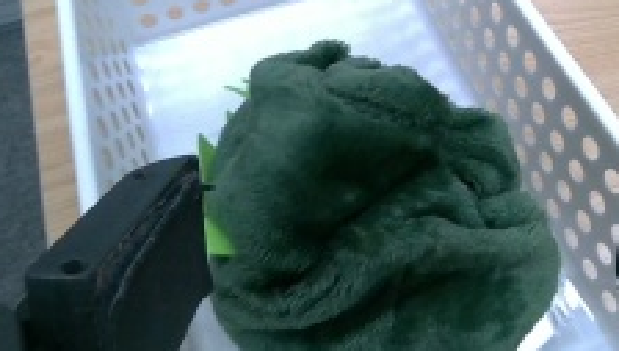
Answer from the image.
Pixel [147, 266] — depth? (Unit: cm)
about 7.7 cm
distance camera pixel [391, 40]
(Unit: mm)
about 311 mm
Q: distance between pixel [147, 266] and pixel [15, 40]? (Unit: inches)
about 48.6 in
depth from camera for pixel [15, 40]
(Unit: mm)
about 1158 mm
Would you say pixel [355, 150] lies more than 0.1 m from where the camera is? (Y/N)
Y
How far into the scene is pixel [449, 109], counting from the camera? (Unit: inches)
about 7.2 in
